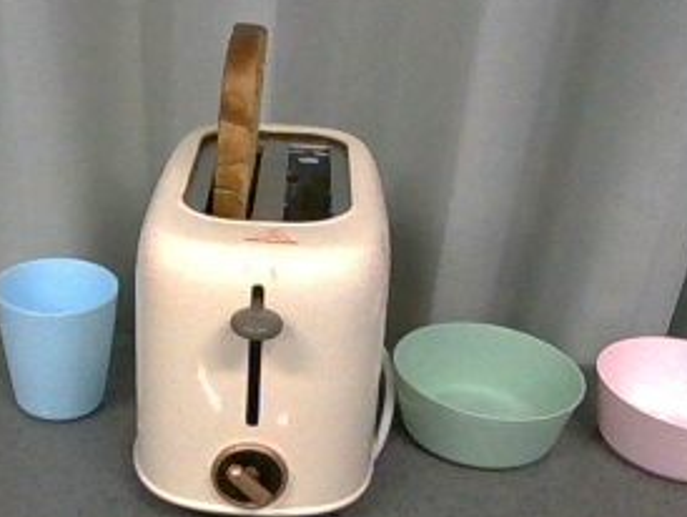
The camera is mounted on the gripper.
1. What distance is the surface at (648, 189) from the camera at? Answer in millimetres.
697 mm
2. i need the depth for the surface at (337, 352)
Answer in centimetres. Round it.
50 cm
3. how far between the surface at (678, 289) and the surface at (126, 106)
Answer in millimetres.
409 mm
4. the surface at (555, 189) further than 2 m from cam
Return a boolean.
False
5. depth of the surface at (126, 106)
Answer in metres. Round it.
0.69 m
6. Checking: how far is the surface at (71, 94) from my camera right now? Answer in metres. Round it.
0.66 m
